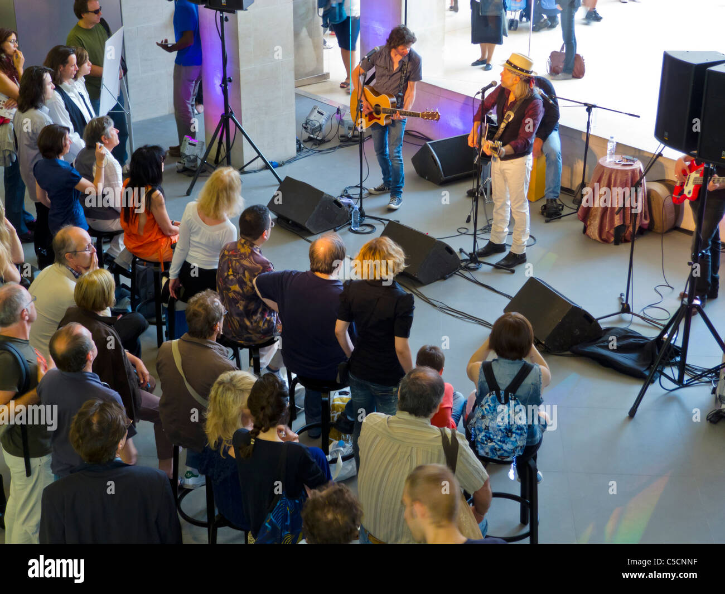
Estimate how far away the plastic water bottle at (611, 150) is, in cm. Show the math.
Edge pixels: (612, 136), (610, 161)
True span ≈ 22.6 cm
Apparent span = sqrt((612 - 610)^2 + (161 - 136)^2) = 25 px
Focal length ≈ 790 px
Depth = focal length * true span / apparent span = 790 * 22.6 / 25 = 714.2 cm
